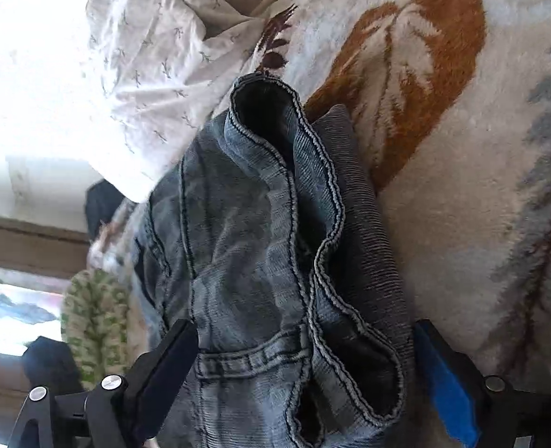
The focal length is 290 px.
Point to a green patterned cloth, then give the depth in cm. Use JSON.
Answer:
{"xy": [98, 319], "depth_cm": 53.6}

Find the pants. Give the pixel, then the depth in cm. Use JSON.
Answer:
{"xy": [273, 267], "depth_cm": 11.9}

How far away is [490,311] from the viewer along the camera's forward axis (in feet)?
0.24

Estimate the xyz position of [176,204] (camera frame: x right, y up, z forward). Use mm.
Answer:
(-57, 12, 162)

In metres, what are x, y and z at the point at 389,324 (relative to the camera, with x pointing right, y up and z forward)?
(0.040, -0.035, 0.093)

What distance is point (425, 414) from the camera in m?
0.08

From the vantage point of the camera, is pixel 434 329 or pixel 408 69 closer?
pixel 434 329

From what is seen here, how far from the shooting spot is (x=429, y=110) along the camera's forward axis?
0.11m

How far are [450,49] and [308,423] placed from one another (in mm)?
165

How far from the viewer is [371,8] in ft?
0.48

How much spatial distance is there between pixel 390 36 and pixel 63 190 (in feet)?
4.37

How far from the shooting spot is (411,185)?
11.1cm

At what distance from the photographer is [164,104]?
332mm

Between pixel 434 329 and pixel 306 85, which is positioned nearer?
pixel 434 329

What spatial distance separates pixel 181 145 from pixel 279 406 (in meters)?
0.36

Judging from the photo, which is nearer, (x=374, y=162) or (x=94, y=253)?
(x=374, y=162)

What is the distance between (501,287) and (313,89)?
0.16 meters

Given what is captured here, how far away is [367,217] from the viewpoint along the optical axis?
11.2 centimetres

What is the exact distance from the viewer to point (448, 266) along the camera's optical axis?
0.09 metres
